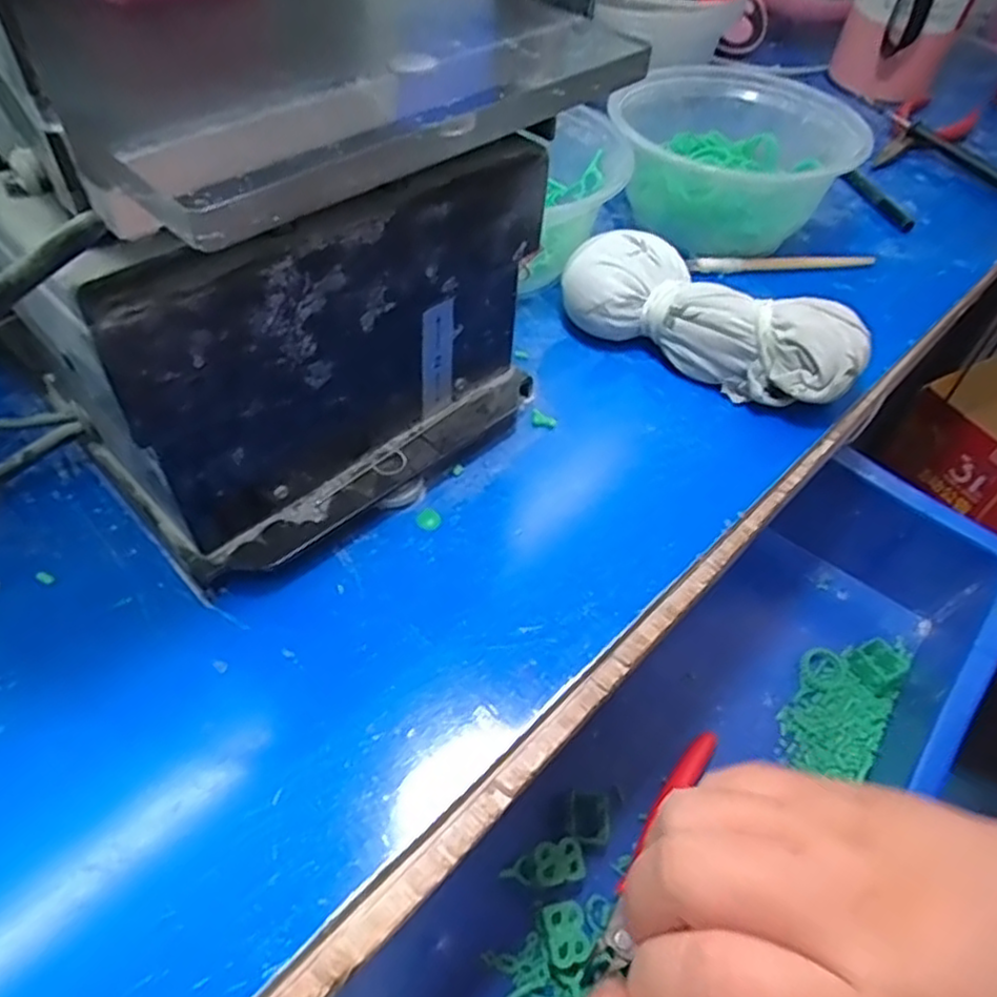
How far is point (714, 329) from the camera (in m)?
0.312
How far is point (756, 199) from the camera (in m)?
0.378
